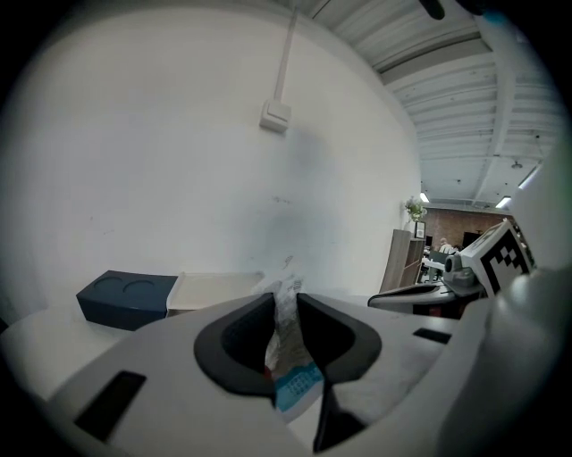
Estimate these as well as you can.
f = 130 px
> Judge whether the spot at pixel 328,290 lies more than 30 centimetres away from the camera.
Yes
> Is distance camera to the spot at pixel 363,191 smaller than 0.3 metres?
No
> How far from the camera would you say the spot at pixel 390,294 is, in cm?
Around 14.1 centimetres.
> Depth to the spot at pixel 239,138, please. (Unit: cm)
Maybe 33.6 centimetres.
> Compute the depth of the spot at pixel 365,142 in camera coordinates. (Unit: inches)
The camera is 23.3 inches from the spot at pixel 365,142.
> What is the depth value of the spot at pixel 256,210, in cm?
Its depth is about 39.3 centimetres.
